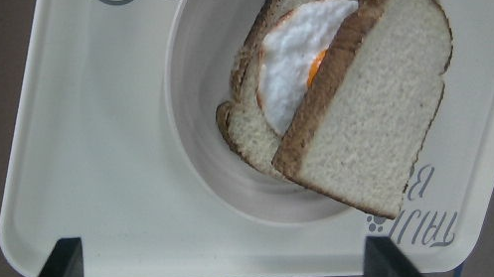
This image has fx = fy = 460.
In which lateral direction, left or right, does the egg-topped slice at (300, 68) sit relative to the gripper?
right
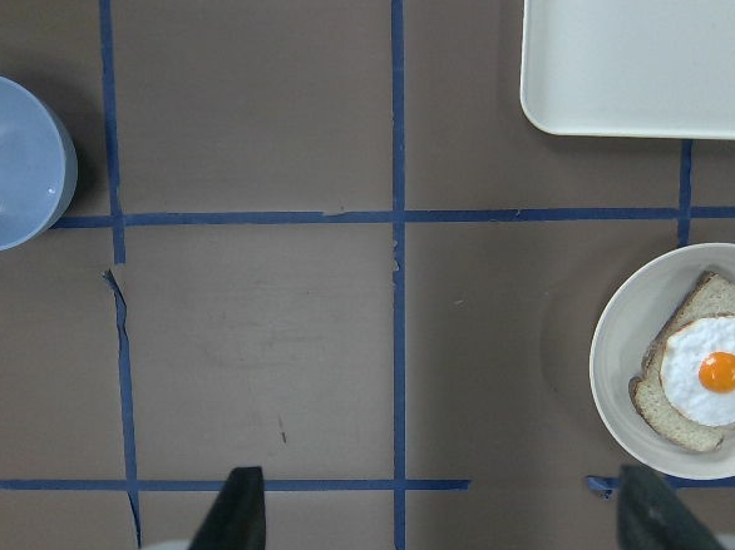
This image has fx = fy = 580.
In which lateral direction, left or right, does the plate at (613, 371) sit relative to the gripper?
right
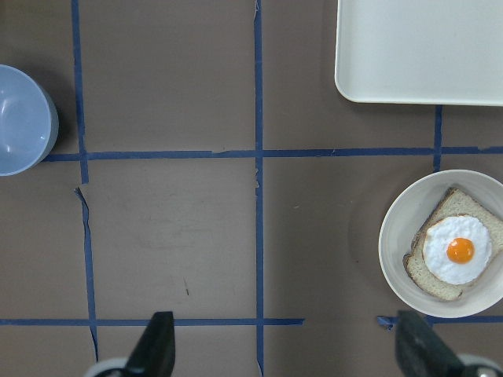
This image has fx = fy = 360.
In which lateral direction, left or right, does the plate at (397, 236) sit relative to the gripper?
right
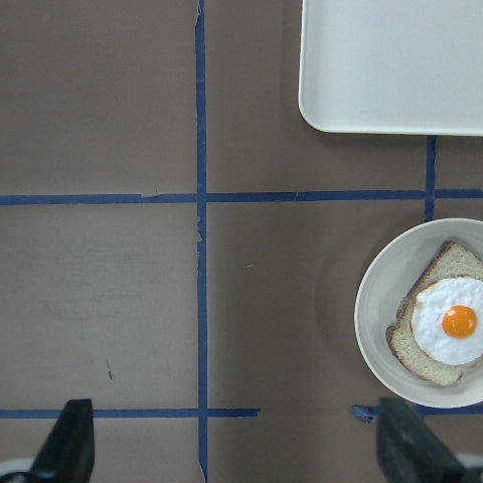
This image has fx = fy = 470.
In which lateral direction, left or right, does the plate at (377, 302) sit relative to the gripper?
right
